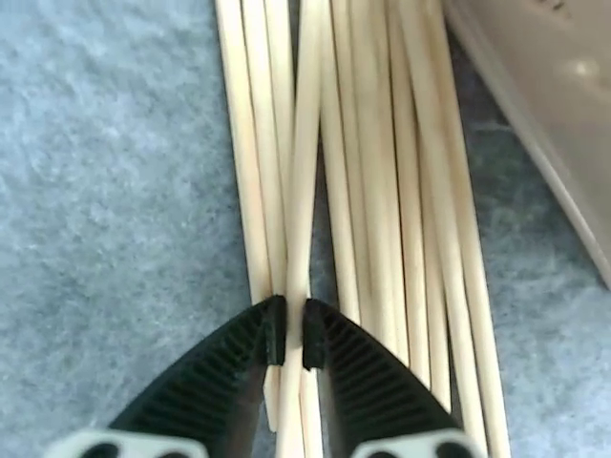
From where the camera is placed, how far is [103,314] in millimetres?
124

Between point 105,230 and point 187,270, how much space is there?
0.97 inches

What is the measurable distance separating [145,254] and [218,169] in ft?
0.104

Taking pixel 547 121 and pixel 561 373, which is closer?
pixel 547 121

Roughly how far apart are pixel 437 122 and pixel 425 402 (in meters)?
0.067

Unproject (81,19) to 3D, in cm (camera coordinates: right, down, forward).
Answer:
(-6.0, -5.3, 10.9)

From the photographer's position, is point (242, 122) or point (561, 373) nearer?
point (242, 122)

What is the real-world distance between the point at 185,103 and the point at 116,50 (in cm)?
2.1

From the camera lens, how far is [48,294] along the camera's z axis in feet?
0.399

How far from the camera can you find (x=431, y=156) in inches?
4.44

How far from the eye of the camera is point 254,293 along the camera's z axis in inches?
4.88

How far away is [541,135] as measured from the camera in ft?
0.376

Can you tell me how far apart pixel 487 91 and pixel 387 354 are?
0.076m

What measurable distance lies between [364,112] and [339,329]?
0.056m

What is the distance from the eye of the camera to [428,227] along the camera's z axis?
120mm

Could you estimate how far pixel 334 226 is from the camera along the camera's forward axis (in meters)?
0.118

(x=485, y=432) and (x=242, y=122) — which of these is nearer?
(x=242, y=122)

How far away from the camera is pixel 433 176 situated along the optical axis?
11.4 centimetres

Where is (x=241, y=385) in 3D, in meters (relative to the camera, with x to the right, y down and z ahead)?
(-0.016, 0.033, 0.091)

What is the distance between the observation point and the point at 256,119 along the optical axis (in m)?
0.114

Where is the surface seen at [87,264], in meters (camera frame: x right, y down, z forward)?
(-0.064, 0.010, 0.121)
